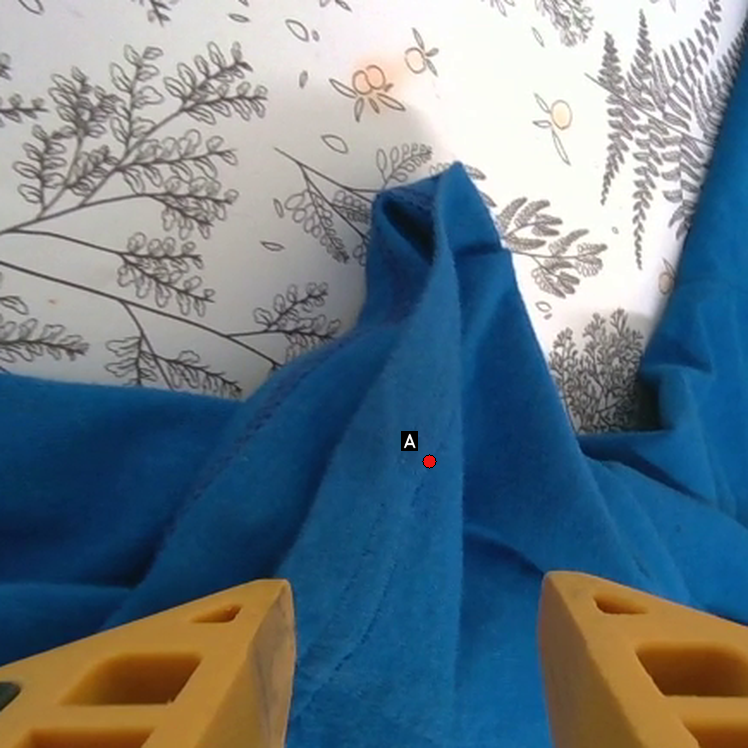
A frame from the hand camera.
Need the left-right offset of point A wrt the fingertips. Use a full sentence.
The lateral shift required before the jaws line up with point A is 2 millimeters to the right.

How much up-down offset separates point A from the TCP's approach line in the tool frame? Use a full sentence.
Looking through the wrist camera, the vertical separation between the gripper's forward line and point A is 10 millimeters up.

